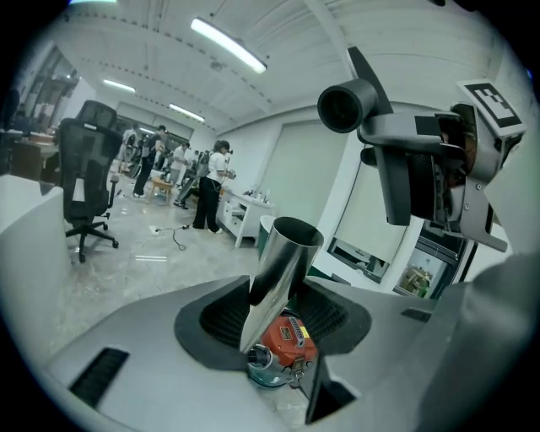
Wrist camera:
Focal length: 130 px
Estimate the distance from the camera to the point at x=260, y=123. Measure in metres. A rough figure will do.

Approx. 2.9 metres.

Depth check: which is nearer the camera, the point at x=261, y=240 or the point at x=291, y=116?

The point at x=261, y=240.

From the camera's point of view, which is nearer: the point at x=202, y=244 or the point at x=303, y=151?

The point at x=202, y=244.

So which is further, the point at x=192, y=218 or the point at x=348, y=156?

The point at x=192, y=218.

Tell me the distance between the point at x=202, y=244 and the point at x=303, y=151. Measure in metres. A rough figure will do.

Approx. 2.2 metres.

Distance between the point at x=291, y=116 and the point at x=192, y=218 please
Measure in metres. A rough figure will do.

Approx. 2.9 metres.

